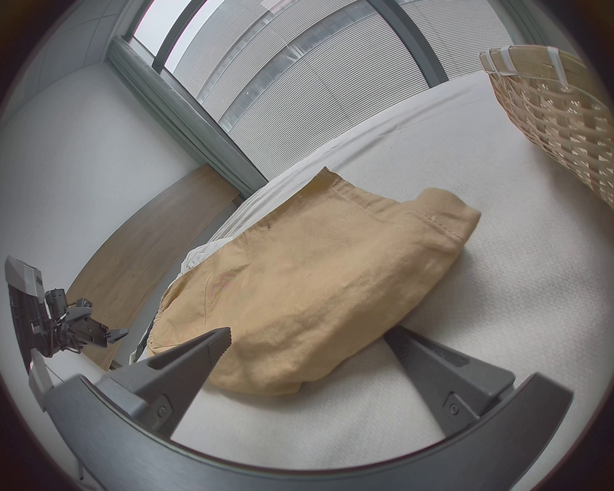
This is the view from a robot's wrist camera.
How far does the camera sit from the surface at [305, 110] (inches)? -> 34.2 inches
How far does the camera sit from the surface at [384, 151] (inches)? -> 8.9 inches
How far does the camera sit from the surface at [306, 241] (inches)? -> 6.4 inches
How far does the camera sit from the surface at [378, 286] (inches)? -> 2.5 inches
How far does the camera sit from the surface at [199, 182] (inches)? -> 41.9 inches
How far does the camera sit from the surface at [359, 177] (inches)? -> 8.6 inches
